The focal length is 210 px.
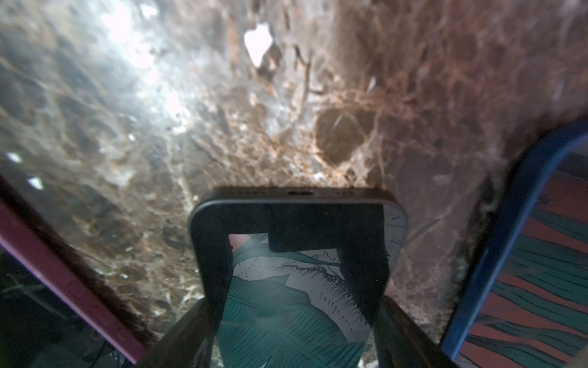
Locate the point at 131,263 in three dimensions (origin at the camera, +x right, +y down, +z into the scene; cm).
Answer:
(-6.4, 2.8, 8.2)

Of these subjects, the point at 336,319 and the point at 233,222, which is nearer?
the point at 233,222

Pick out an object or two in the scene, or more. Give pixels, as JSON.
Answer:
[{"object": "grey phone", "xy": [295, 199]}]

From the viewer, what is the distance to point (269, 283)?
0.074 meters

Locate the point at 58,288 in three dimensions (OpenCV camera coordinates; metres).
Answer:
(-0.085, 0.034, 0.075)

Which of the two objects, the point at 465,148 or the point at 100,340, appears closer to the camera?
the point at 465,148

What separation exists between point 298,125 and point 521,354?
177 mm

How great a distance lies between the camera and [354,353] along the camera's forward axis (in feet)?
0.313

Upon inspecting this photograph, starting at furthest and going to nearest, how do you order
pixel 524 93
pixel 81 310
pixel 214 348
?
pixel 214 348 → pixel 81 310 → pixel 524 93

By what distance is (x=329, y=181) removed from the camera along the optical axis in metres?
0.067

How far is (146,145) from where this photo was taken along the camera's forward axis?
59mm

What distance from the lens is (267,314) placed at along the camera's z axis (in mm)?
81

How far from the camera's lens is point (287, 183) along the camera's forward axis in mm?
67

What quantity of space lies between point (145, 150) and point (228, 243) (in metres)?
0.035

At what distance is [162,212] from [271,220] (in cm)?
3.9

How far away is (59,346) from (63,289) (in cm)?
4.7

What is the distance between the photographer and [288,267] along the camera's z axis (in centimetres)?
7.1

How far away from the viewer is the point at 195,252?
67 mm
